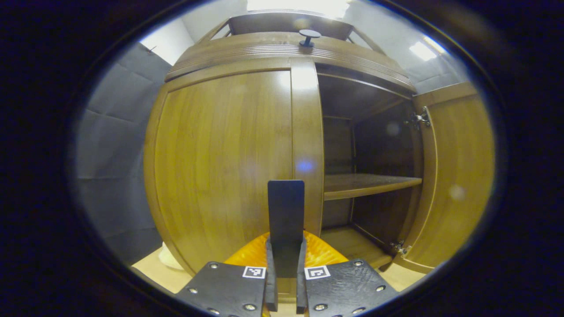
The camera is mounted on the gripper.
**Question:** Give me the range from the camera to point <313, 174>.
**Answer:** 15.0 cm

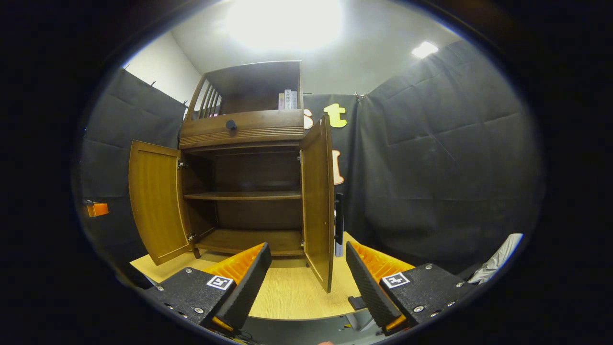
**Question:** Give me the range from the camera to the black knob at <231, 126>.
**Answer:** 43.9 cm

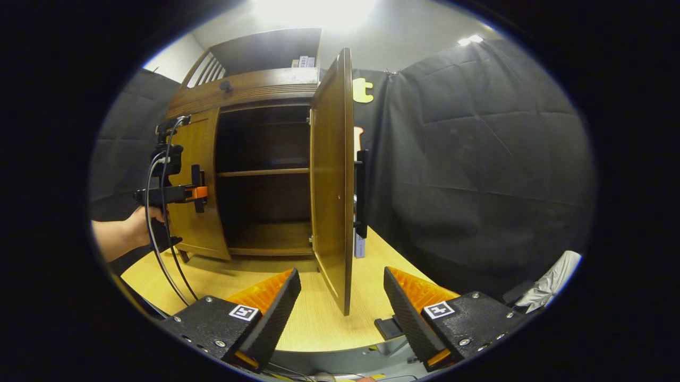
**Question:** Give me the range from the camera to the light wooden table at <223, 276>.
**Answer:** 37.6 cm

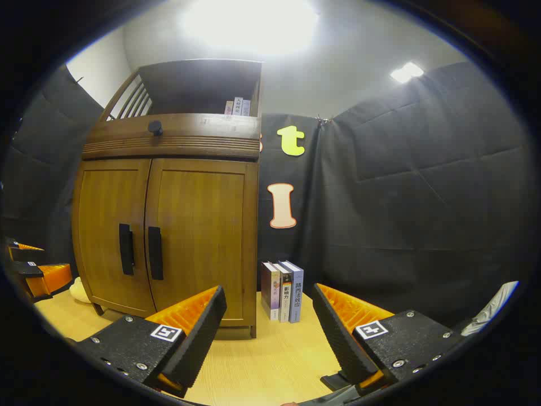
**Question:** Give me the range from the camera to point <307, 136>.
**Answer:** 110.7 cm

